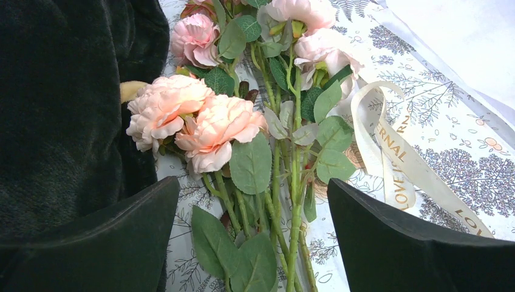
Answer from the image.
> Suppose each object is pasted where the other one was. Is the stem @ 235,222 now to the left or right of the cream ribbon @ 404,166?
Right.
> If the gripper were lined up over the cream ribbon @ 404,166 but meant to reach the stem @ 235,222, which way should it shift in the image, right or left?
Left.
